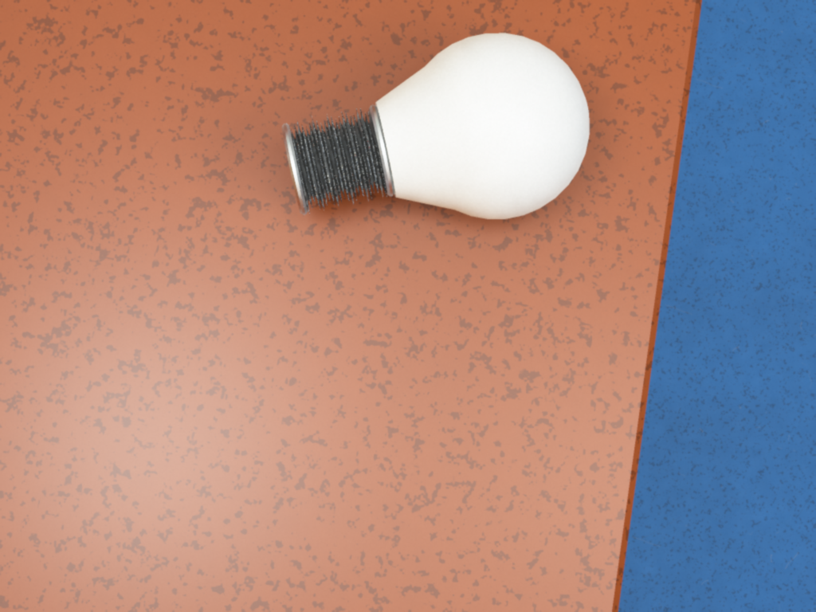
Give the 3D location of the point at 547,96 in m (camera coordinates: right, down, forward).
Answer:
(0.036, -0.054, 0.461)

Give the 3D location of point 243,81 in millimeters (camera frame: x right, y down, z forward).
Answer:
(-47, -64, 509)

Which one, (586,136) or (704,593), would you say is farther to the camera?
(704,593)

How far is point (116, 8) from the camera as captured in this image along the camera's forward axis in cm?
51.1

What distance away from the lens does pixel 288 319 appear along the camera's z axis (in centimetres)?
50.1

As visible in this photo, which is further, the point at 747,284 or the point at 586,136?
the point at 747,284

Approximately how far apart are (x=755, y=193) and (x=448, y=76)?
925mm

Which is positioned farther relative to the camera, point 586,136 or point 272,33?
point 272,33

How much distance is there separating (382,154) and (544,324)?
0.234 ft

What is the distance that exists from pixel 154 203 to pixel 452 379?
0.097 metres

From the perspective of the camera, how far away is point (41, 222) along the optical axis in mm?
504

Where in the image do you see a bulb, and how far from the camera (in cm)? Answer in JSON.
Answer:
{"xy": [457, 134], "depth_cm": 46.0}

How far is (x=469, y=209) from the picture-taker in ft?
1.560

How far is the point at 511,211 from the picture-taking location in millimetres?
475

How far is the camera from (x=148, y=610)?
0.492 meters

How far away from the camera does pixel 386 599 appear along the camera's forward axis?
0.493 metres

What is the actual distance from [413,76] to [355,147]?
0.082 feet

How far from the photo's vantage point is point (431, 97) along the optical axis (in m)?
0.465
